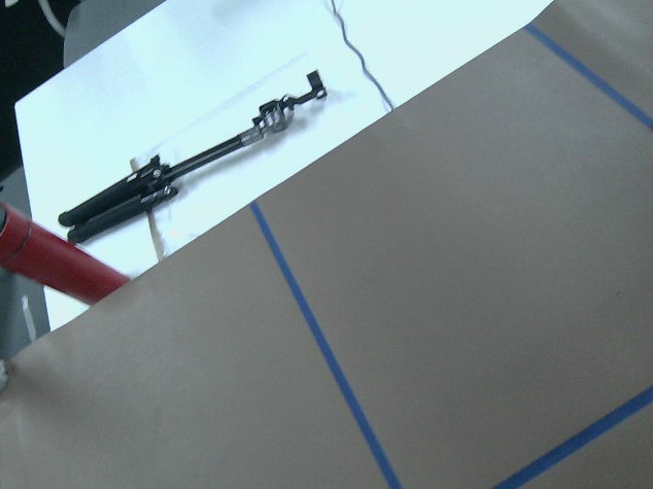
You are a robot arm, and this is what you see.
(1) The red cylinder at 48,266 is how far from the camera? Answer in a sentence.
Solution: The camera is 60.3 cm from the red cylinder at 48,266.
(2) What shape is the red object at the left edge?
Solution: It is a long, rounded cylinder.
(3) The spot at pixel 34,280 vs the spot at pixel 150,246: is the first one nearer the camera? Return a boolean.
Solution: True
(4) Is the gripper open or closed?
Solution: Can't tell from this view
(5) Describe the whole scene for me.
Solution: A brown surface marked with straight blue lines fills most of the view, next to a white surface. A black folded stand that looks like a small tripod lies on the white area, with a thin dark cable farther along. A red cylinder pokes in from the left, and the far left corner is dark.
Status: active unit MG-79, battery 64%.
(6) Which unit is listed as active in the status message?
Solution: The active unit is MG-79.
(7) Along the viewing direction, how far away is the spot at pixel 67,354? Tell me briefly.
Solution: Roughly 60.0 cm from the viewpoint.
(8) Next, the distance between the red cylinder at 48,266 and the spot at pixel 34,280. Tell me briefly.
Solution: About 2.9 cm, straight-line.
